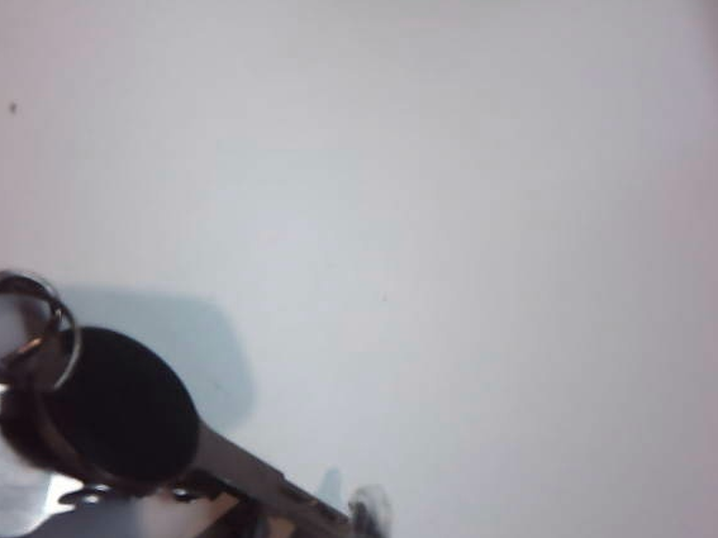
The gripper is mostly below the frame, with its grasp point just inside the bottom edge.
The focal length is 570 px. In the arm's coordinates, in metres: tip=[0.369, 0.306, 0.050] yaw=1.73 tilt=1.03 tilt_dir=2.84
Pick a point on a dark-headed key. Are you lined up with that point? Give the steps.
Dark-headed key: pixel (115, 408)
Where the gripper would land if it went straight down: (278, 509)
Gap right in the image ≈ -0.032 m
Gap up in the image ≈ 0.014 m
Image right, in the arm's axes = (cos(yaw), sin(yaw)) = (cos(1.73), sin(1.73)) = (-0.159, 0.987)
Image up, in the arm's axes = (-sin(yaw), cos(yaw)) = (-0.987, -0.159)
Move = gap right * image right + gap up * image up = -0.032 * (-0.159, 0.987) + 0.014 * (-0.987, -0.159) = (-0.009, -0.034) m
New position = tip + move = (0.369, 0.306) + (-0.009, -0.034) = (0.360, 0.272) m
Length of the move = sqrt((-0.009)^2 + (-0.034)^2) = 0.035 m
Lined up (within 0.02 m)? 0.035 >= 0.02, so no
